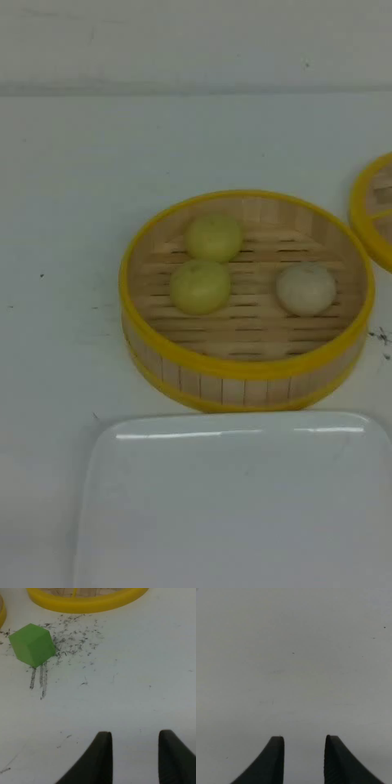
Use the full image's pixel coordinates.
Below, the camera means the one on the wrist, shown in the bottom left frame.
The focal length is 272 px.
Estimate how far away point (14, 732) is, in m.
0.258
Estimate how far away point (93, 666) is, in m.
0.320
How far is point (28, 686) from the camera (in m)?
0.302
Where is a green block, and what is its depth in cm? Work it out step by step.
Pixel: (32, 643)
Endpoints: (23, 627), (43, 663)
Apparent size = √((43 - 23)² + (663 - 627)²) = 41 px
Physical size ≈ 4.8 cm
Distance = focal length × physical size / apparent size = 272 × 4.8 / 41 = 31.8 cm
